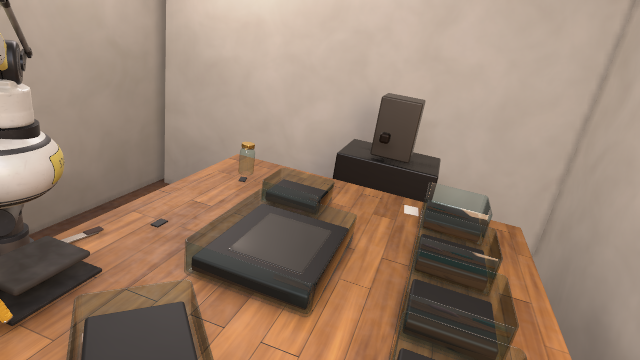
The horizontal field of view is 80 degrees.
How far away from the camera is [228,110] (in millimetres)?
2902

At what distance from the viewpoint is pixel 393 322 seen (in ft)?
3.139

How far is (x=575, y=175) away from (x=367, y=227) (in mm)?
1465

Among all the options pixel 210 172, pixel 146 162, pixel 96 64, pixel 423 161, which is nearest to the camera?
pixel 210 172

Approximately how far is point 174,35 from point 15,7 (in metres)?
1.052

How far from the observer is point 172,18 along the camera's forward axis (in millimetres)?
2827

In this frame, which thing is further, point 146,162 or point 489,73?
point 146,162

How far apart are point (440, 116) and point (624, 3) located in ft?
3.466

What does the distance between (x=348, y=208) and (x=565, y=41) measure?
1610 mm

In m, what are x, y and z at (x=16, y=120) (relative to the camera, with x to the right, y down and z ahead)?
(-0.833, -0.163, 1.054)

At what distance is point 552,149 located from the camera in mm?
2285

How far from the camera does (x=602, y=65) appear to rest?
208.9 centimetres

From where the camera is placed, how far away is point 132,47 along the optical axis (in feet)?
8.835

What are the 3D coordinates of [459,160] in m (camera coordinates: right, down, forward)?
(0.898, -0.126, 2.473)

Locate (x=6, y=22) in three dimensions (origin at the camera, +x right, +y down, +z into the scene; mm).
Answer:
(-1561, -784, 1912)

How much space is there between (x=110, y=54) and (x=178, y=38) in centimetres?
51.4

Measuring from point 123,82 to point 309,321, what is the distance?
2.458m

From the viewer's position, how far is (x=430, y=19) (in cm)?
229.0

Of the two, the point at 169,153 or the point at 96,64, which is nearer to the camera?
the point at 96,64

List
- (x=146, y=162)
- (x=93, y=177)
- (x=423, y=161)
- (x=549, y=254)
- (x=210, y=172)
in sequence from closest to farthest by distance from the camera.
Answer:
(x=210, y=172) < (x=423, y=161) < (x=549, y=254) < (x=93, y=177) < (x=146, y=162)

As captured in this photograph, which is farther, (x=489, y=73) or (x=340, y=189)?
(x=489, y=73)

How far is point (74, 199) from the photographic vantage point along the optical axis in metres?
2.552

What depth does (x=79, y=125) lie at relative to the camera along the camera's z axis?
8.032 feet
